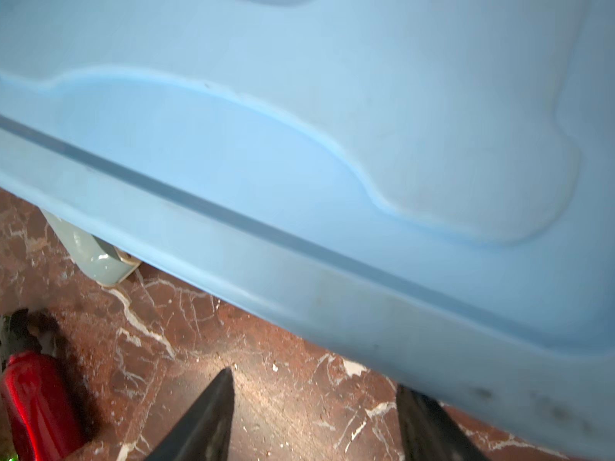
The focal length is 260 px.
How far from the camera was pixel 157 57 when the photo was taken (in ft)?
0.292

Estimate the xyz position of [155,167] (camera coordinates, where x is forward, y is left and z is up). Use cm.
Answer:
(8.4, 4.9, 1.9)

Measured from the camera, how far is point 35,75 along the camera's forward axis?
10.0 centimetres

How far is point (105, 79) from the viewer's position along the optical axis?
0.093 metres

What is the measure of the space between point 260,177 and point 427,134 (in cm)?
4.9

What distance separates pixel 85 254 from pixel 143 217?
10.40 inches

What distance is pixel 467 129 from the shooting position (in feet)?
0.235

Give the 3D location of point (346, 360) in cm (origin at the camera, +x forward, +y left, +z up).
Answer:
(24.8, -3.7, -11.7)

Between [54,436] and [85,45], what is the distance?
1.168 feet

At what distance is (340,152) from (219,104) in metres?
0.042

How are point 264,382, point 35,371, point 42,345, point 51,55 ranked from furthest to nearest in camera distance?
point 42,345 → point 35,371 → point 264,382 → point 51,55

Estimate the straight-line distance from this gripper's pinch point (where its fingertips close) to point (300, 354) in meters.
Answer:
0.176

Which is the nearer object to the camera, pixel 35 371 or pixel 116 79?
pixel 116 79

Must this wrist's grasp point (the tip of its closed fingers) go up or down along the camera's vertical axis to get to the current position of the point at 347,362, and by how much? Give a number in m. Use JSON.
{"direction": "down", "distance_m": 0.068}

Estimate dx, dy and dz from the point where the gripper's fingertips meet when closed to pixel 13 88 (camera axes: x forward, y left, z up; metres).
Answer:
(0.007, 0.112, 0.102)

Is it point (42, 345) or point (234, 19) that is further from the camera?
point (42, 345)

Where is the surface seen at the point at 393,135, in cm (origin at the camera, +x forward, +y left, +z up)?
(7.6, -2.5, 2.6)

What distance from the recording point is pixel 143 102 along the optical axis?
0.089m

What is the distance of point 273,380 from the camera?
0.852ft

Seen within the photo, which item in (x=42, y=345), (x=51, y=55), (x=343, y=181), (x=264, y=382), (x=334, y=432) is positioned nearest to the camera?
(x=343, y=181)

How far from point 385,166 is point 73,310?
413mm

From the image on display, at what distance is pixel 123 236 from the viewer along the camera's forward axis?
0.081m

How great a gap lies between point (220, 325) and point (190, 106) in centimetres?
24.2

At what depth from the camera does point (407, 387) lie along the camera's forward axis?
7.8 cm

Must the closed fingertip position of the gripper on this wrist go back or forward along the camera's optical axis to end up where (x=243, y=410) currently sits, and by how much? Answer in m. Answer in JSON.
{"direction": "forward", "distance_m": 0.168}

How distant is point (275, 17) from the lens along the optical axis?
8.9cm

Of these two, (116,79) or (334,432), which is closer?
(116,79)
